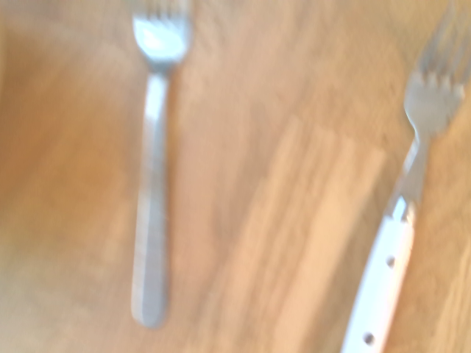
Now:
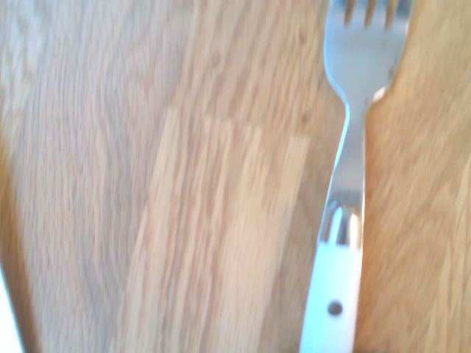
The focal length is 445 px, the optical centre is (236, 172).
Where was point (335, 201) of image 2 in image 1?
[399, 194]
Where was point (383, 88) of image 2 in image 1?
[443, 131]
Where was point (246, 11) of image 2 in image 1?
[356, 63]
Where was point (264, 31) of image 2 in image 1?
[366, 78]
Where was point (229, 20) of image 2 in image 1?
[344, 67]
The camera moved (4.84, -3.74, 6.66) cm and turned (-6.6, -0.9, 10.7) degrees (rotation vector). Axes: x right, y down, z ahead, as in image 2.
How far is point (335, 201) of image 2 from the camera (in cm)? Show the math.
In image 1: (399, 194)
Lens distortion: small
Corrected for the turn = (399, 194) rotated by (6.6, 0.9, -10.7) degrees = (404, 111)
Parallax in y = 111 - 201 = -90 px
Pixels from centre = 111 - 172 = -61 px
Depth = (focal length · move down - pixels from centre · move ahead) / parallax = (445 · (-3.74) - (-61) · 6.66) / (-90) = (-1664.3 - (-406.26)) / (-90) = -1258.04 / (-90) = 14.0 cm
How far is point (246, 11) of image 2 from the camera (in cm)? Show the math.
In image 1: (356, 63)
Lens distortion: small
Corrected for the turn = (356, 63) rotated by (6.6, 0.9, -10.7) degrees = (340, -16)
Parallax in x = 340 - 246 = 94 px
Pixels from centre = 340 - 236 = 104 px
Depth = (focal length · move right - pixels from centre · move ahead) / parallax = (445 · 4.84 - 104 · 6.66) / 94 = (2153.8 - 692.64) / 94 = 1461.16 / 94 = 15.5 cm
